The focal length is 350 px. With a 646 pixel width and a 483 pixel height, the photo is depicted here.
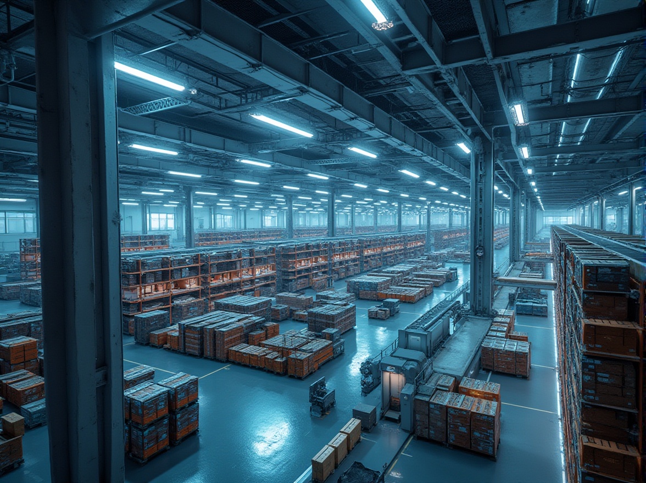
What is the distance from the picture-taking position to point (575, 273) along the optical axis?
5.99 meters

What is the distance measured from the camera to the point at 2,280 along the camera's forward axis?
2555 cm

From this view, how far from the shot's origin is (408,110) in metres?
11.9

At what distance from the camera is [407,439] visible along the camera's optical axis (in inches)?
305

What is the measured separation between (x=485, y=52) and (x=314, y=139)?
7382 millimetres

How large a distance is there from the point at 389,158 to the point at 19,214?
3627 cm

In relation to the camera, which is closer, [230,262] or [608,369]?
[608,369]

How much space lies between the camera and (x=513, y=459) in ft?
23.3

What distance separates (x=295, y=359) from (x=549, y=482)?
6.45m

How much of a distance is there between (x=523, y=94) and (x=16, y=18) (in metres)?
11.7

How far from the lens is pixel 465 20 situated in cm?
620

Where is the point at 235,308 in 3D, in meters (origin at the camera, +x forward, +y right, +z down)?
(14.87, -3.67, 2.82)

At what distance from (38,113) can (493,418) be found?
8.50 m

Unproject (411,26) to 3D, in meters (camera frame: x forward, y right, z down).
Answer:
(5.14, 1.29, -3.13)

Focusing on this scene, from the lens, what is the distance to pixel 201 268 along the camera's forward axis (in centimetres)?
1745

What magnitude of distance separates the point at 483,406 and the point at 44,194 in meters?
8.31

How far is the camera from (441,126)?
13789mm

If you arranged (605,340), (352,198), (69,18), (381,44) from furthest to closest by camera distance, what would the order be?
(352,198)
(381,44)
(605,340)
(69,18)

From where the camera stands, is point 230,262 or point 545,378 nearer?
point 545,378

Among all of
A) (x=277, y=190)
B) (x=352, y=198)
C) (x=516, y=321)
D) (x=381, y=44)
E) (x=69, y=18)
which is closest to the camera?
(x=69, y=18)

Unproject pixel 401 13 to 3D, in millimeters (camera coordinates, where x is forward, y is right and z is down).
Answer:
(4848, 1069, -3118)

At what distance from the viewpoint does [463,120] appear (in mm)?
12281

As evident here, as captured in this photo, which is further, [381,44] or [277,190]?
[277,190]
